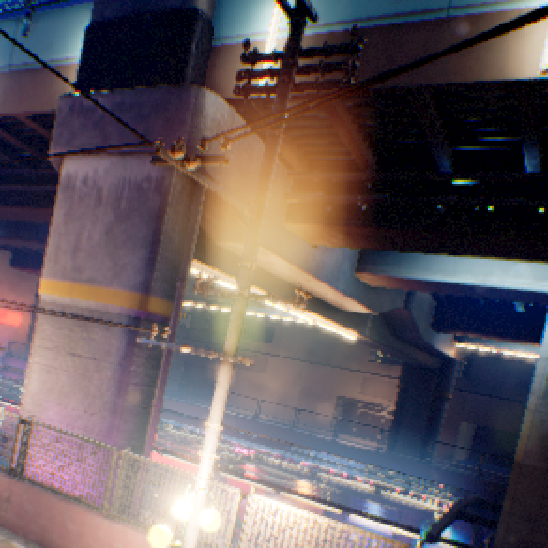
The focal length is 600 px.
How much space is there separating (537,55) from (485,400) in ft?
138

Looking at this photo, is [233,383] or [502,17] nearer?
[502,17]

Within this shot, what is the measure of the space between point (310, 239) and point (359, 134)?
377 centimetres

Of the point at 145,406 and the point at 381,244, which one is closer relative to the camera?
the point at 145,406

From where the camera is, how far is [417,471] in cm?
2946

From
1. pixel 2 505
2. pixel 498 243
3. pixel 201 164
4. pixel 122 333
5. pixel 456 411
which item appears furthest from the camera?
pixel 456 411

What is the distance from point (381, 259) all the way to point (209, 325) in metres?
44.1

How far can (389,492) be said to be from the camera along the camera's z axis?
64.7 ft

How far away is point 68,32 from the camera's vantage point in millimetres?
15998

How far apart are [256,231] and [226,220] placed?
19.7 ft

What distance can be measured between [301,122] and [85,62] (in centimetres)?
501

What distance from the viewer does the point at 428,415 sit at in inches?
1538

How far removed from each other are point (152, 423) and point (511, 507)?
10.9 metres

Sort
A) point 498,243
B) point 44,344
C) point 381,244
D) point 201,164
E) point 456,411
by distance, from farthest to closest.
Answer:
point 456,411, point 381,244, point 498,243, point 44,344, point 201,164

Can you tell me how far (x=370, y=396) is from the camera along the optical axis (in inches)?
2065

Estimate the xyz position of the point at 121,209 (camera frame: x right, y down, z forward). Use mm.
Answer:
(-3247, -1271, 12982)

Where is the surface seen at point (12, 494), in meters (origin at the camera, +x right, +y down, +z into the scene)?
(-5.03, 4.21, 10.55)

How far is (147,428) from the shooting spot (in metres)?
12.8

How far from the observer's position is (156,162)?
7434mm

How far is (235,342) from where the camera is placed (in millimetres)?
8386

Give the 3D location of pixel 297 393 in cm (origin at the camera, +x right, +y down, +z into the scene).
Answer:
(219, 1133, 5556)

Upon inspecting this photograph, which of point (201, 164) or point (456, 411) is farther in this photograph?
point (456, 411)

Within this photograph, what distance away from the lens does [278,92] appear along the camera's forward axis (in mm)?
8963
